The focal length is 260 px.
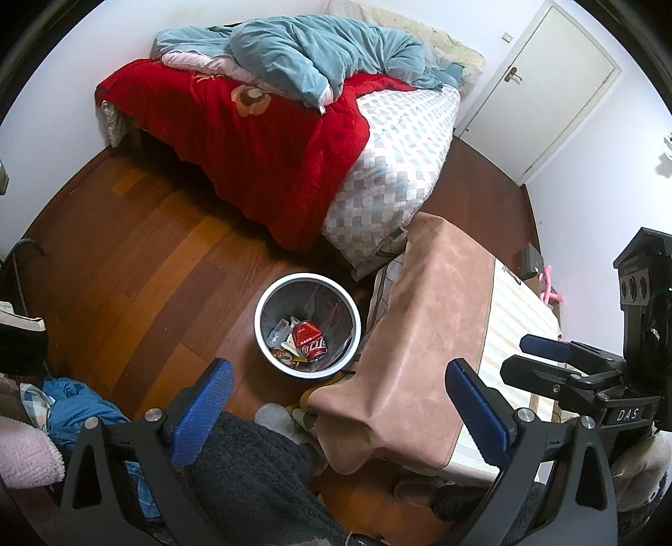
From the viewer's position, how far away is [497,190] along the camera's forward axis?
1840 mm

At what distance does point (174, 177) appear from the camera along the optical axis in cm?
93.7

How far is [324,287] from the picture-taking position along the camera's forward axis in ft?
2.099

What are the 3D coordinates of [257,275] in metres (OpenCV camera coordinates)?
(-0.284, -0.031, 0.874)

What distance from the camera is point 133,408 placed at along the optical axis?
21.43 inches

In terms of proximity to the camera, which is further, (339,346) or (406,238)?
(406,238)

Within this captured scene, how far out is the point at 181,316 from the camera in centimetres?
72.9

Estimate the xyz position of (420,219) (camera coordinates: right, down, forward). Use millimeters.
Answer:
(229, -182, 677)

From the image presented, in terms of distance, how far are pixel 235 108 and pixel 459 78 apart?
6.366ft

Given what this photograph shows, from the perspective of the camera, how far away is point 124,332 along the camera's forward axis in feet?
2.072

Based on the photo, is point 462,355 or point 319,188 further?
point 319,188

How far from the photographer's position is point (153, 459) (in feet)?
0.147

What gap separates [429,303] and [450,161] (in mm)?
1772

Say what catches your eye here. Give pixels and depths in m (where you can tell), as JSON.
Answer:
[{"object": "can", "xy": [310, 339], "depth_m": 0.691}, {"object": "bin", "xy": [269, 349]}]

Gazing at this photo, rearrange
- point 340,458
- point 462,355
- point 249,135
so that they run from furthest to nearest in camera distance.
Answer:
point 249,135 → point 462,355 → point 340,458

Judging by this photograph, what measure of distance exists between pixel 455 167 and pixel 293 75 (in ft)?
5.572

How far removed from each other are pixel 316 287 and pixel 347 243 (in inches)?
7.23

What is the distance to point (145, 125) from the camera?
69.0cm
